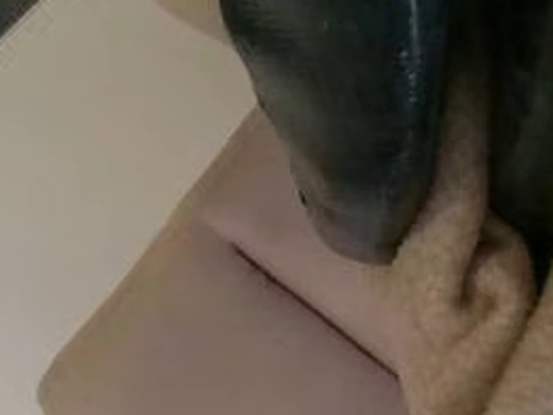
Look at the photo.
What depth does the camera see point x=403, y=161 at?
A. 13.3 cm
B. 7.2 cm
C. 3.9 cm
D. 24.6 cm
B

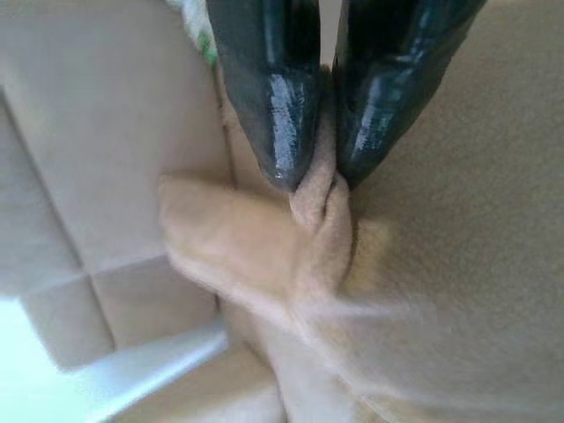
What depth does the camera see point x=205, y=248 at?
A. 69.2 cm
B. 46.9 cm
A

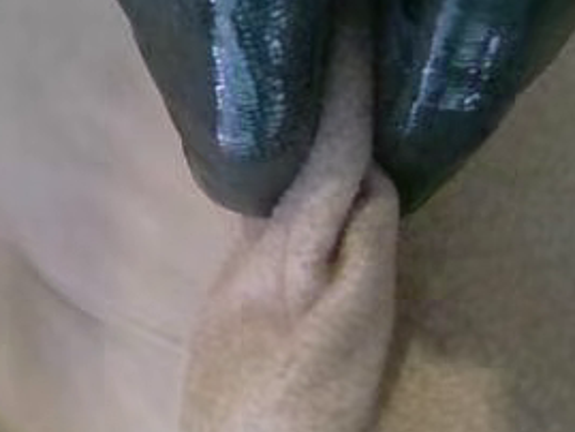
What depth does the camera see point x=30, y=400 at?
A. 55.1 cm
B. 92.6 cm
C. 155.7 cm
A

